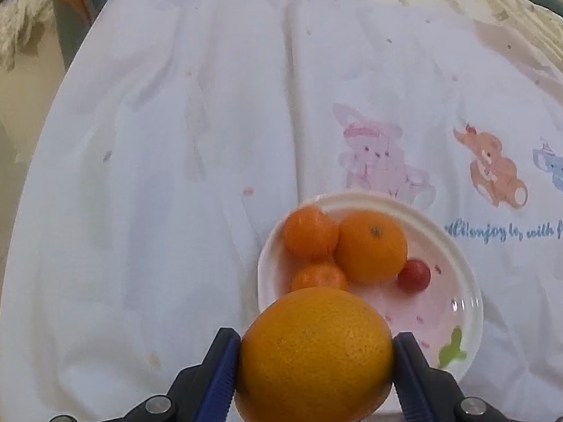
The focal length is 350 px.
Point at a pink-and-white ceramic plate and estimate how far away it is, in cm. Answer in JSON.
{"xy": [442, 314], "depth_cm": 29.8}
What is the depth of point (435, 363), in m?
0.27
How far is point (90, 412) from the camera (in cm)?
17.4
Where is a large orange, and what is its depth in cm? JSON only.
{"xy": [317, 355], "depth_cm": 9.8}
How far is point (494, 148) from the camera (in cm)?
43.5
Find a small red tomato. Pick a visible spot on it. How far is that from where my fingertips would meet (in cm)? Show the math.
Where the fingertips would meet: at (314, 341), depth: about 13.1 cm
Small red tomato: at (414, 276), depth: about 29.1 cm
Forward = object depth - fingertip depth = 29.1 - 13.1 = 16.0 cm
Right of the fingertips: about 8.6 cm
Down from the fingertips: about -1.2 cm
Distance = sqrt(forward^2 + right^2 + down^2) = sqrt(16.0^2 + 8.6^2 + (-1.2)^2) = 18.2 cm
